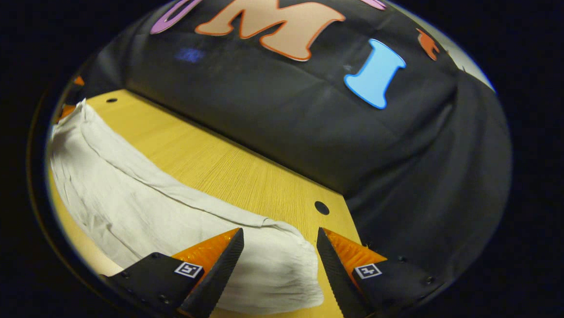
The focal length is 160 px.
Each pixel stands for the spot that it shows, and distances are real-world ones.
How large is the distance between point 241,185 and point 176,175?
146 mm

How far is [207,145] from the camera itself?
0.398 m

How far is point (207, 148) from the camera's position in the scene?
15.28 inches

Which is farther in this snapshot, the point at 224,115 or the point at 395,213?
the point at 395,213

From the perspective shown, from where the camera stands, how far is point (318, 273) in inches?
8.11

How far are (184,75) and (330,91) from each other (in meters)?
0.443

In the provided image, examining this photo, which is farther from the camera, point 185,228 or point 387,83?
point 387,83

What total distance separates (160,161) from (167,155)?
0.029m

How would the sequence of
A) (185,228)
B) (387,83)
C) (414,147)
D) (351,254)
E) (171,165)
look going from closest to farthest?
(351,254) < (185,228) < (171,165) < (387,83) < (414,147)

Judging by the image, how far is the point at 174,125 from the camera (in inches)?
15.20

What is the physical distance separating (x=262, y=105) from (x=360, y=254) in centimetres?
41.8

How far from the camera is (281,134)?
1.461 feet

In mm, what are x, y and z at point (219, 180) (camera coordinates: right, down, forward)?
(-135, 51, 313)

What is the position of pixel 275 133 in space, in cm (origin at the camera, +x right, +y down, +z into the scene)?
(-1.7, -8.3, 44.6)

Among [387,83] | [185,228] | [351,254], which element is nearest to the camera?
[351,254]

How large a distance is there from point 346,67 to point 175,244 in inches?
21.67

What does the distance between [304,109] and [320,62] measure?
161 mm

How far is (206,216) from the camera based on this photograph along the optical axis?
19.6 centimetres

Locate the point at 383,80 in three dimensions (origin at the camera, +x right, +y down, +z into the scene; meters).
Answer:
(0.313, -0.281, 0.344)

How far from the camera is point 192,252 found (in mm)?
78

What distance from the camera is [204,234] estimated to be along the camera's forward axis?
167 mm

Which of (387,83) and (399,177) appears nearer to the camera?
(387,83)

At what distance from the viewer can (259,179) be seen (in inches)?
15.24
